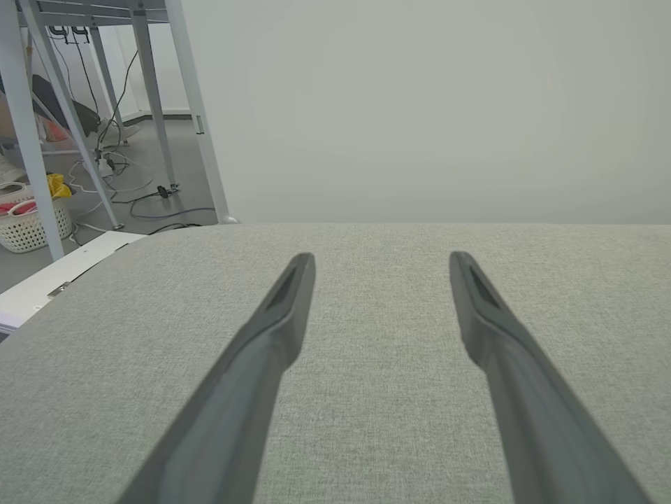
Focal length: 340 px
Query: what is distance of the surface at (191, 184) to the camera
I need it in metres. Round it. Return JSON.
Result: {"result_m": 1.70}
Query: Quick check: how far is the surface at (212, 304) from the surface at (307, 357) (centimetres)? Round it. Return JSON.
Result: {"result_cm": 12}
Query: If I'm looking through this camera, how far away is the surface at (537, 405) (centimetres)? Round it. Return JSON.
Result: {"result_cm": 6}
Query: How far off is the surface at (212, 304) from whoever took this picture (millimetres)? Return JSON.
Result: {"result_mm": 332}
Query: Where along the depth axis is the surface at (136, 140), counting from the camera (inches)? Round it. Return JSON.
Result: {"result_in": 97}
